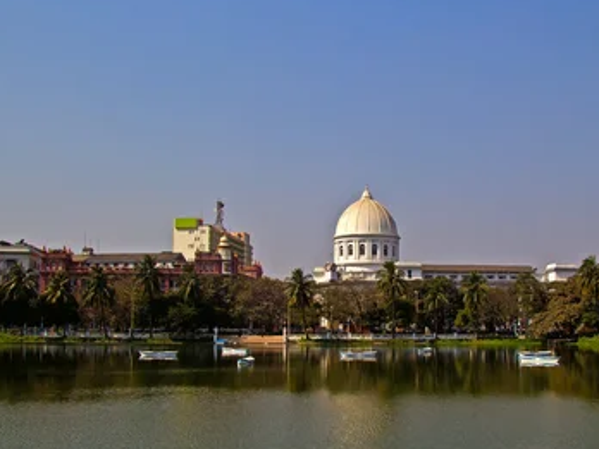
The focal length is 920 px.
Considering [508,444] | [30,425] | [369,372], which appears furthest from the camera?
[369,372]

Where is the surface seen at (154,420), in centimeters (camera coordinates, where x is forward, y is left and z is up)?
(3219, 507, -686)

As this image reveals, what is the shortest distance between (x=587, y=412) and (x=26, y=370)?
3666 cm

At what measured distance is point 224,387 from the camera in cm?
4601

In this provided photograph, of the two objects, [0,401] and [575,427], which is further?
[0,401]

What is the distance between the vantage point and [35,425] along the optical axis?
101 ft

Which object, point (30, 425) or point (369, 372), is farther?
point (369, 372)

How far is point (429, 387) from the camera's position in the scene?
45.6 meters

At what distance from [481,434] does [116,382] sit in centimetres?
2616

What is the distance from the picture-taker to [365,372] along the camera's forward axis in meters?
58.6

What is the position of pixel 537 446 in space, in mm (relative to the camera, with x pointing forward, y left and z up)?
(25604, -6796, -6339)

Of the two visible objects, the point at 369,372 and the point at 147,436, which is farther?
the point at 369,372

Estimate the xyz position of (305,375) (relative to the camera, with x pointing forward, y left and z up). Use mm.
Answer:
(55548, -374, -9221)

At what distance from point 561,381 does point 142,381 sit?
2288 cm

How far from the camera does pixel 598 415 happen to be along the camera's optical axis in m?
32.6

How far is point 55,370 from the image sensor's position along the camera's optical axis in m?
57.7

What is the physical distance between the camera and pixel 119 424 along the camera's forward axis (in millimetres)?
31320

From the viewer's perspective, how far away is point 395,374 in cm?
5672

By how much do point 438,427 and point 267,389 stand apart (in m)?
16.9

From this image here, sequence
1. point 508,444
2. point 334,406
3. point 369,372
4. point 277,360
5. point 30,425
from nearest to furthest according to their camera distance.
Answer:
point 508,444
point 30,425
point 334,406
point 369,372
point 277,360

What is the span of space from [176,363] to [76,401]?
2923 centimetres

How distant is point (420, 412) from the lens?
34352 mm

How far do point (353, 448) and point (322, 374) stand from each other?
31.5 metres
